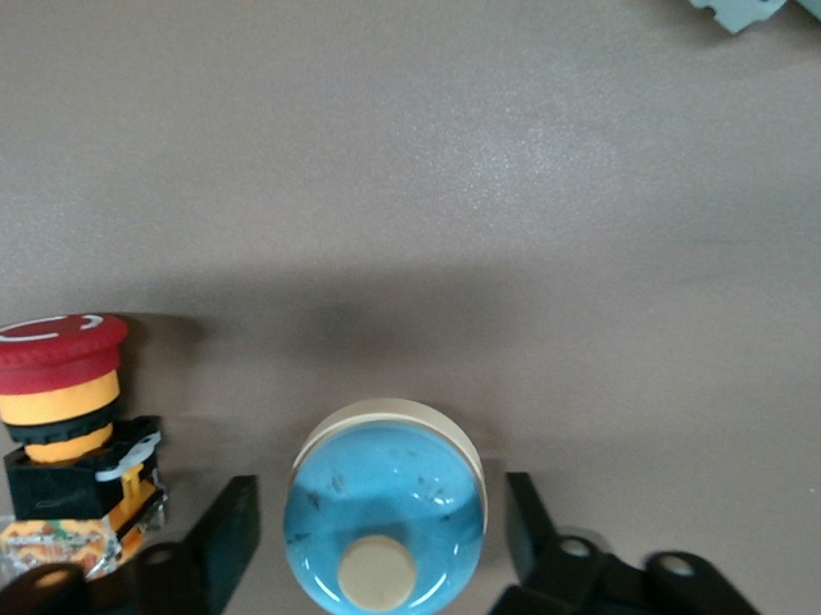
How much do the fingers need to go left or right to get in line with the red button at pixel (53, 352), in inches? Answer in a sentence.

I need to move sideways to line up with the red button at pixel (53, 352), and the move is 3.3in left.

